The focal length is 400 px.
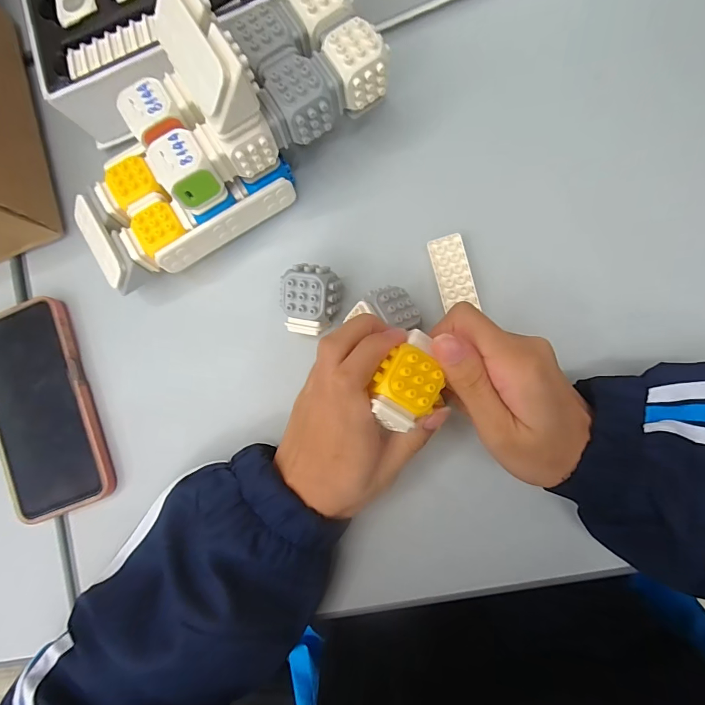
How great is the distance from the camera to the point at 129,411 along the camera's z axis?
1.045ft

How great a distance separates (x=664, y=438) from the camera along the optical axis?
0.667 ft

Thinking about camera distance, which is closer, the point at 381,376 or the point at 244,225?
the point at 381,376

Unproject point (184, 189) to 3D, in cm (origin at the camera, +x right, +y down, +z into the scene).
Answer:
(-9.9, -9.6, 24.3)

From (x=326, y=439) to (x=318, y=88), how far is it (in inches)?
7.86

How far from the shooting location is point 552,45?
0.28 metres

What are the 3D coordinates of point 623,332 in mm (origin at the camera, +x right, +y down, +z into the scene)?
(177, -12, 257)

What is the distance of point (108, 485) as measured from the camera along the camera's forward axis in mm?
306

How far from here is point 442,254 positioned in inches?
10.73

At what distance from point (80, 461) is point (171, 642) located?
0.16 metres

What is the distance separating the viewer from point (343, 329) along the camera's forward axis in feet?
0.69

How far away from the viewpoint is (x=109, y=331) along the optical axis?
32.4cm

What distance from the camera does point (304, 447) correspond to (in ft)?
0.76

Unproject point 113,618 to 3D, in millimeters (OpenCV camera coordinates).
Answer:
(-154, 172, 251)

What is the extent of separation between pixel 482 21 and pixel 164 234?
271 millimetres

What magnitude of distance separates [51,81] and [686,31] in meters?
0.42

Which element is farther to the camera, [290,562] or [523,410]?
[290,562]

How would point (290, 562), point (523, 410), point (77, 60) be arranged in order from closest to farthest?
point (523, 410) < point (290, 562) < point (77, 60)

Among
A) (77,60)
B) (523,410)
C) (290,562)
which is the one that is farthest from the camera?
(77,60)

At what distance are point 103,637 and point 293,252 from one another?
0.28 metres

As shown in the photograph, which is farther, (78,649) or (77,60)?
(77,60)

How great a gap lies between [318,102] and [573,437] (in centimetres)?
23.4

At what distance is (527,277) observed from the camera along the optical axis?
26.9cm
